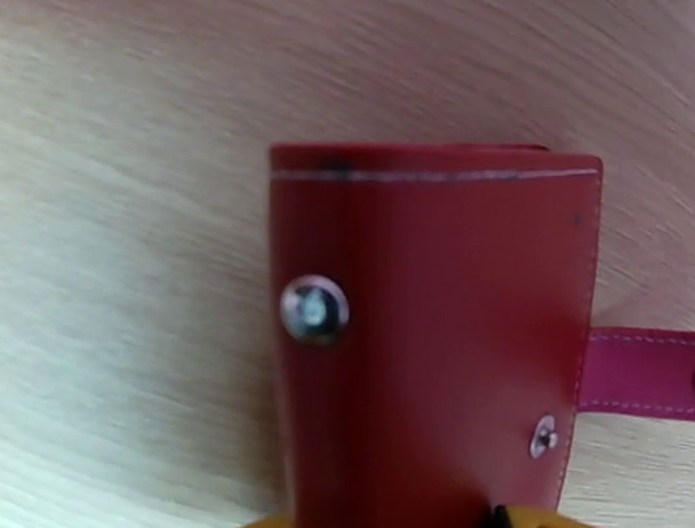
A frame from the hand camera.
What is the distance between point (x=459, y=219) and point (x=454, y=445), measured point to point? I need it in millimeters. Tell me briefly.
Taking depth into account, point (x=459, y=219) and point (x=454, y=445) are 30 mm apart.

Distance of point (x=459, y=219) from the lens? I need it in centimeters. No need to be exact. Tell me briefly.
Point (x=459, y=219) sits 6 cm from the camera.

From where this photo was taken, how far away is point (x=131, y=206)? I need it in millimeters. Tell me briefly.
From the viewpoint of this photo, point (x=131, y=206) is 93 mm away.

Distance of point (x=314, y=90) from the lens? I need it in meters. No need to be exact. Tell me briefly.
In camera coordinates, point (x=314, y=90) has a depth of 0.10 m.

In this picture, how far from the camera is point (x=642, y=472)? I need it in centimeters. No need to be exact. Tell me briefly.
The range from the camera to point (x=642, y=472) is 13 cm.

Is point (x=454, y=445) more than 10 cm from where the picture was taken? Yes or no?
no

